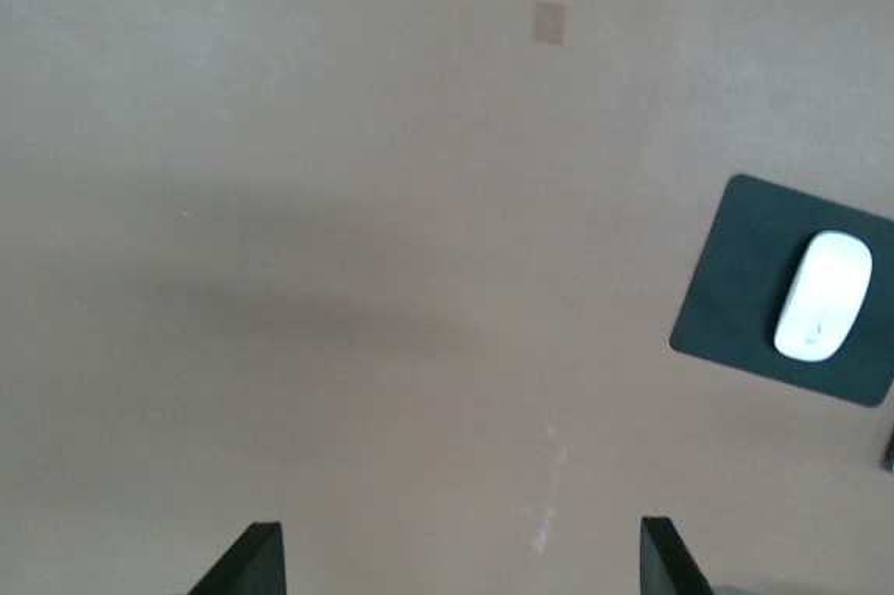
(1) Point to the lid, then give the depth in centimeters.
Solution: not in the image
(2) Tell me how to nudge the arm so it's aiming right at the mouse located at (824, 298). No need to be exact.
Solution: right: 28 centimetres / up: 4 centimetres
